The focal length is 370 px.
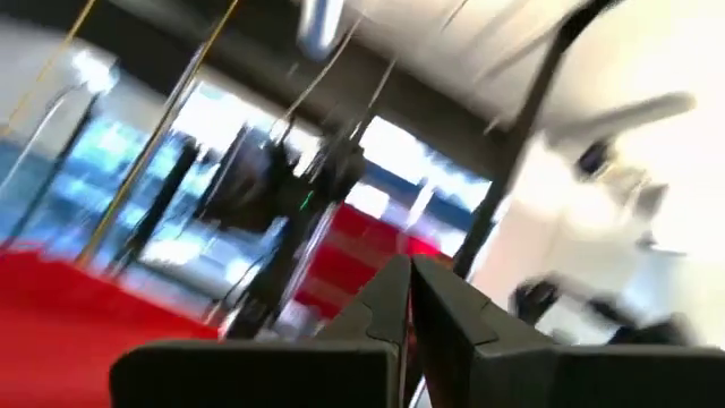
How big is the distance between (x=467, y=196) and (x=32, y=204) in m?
3.427

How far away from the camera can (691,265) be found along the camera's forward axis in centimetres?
266.6

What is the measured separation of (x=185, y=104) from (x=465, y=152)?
7.738 feet

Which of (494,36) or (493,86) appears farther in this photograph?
(493,86)

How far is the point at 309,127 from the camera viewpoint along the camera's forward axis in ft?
9.976

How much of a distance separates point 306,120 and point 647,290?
10.082 ft

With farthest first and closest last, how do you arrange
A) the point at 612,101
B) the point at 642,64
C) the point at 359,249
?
the point at 359,249
the point at 612,101
the point at 642,64

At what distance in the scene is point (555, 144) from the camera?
3.189m

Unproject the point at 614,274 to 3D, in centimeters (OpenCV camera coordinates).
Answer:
(219.4, 59.1, 320.4)

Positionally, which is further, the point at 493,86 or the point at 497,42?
the point at 493,86

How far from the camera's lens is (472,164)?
10.572ft

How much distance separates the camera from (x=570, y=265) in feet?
10.487

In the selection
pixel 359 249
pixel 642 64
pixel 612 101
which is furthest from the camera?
pixel 359 249

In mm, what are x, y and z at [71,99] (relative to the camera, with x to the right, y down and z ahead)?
(-2249, -832, 2776)

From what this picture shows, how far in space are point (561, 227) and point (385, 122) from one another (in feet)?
5.885

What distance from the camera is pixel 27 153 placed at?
2730 millimetres

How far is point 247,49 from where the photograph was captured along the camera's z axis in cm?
297.5

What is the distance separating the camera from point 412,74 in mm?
3162

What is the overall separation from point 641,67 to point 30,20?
13.820 ft

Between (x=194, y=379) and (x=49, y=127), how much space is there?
3670 millimetres

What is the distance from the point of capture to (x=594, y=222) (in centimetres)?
322.9

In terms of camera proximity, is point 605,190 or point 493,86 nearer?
point 493,86

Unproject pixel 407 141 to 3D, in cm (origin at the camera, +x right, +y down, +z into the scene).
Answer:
(35.6, -57.2, 315.1)
